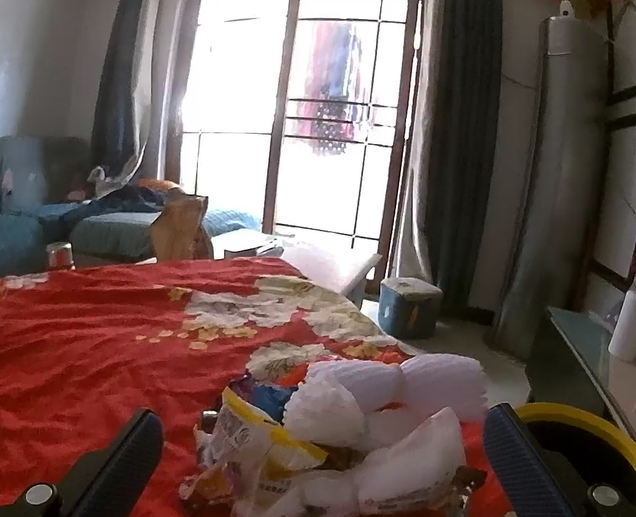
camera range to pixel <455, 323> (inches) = 83.4
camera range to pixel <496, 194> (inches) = 78.2
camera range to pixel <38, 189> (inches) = 88.0
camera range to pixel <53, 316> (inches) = 18.4
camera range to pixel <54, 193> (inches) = 93.2
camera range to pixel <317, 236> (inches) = 104.3
